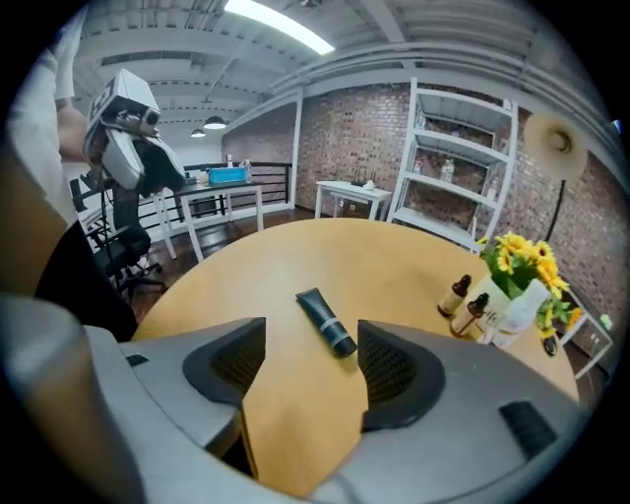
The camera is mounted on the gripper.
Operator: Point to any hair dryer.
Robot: I can't spot any hair dryer.
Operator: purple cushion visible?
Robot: no
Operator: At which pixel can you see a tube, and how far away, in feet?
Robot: <328, 323>, 0.5ft
